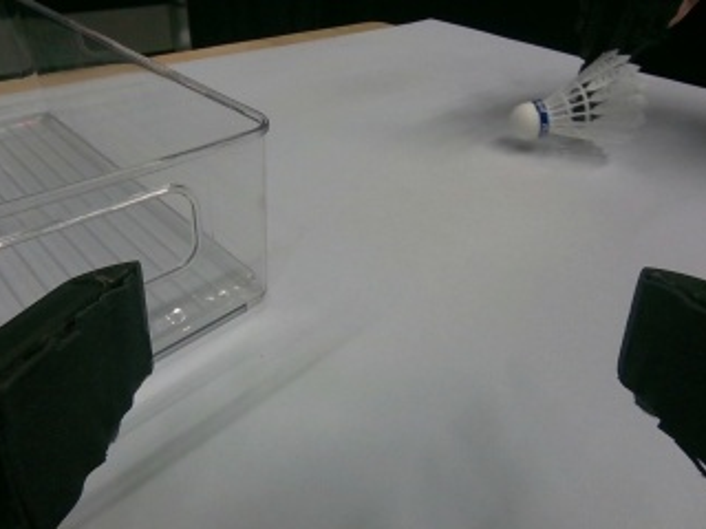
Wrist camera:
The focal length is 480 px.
Quick one: depth of the shuttlecock at pixel (572, 104)? Round it.
=> ~33 centimetres.
Say which is more distant from the camera: the surface at (334, 479) or the surface at (453, 245).
=> The surface at (453, 245).
Is the surface at (343, 166) nearer the camera than the surface at (667, 378), or is it the reverse?
=> The surface at (667, 378).
How far does the surface at (120, 91) lie from the point of view of this shot? Round it.
=> ~23 centimetres.
Depth reading at the surface at (338, 208)? Round it.
=> ~27 centimetres.
Tell me the distance from the camera to the surface at (504, 206). Round it.
=> ~29 centimetres.
